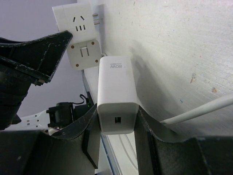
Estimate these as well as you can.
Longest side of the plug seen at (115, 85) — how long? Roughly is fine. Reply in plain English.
I'd guess 71 millimeters.
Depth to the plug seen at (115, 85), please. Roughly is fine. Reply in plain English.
It's roughly 112 millimeters from the lens.
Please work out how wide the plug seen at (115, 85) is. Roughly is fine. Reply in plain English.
That'd be about 29 millimeters.
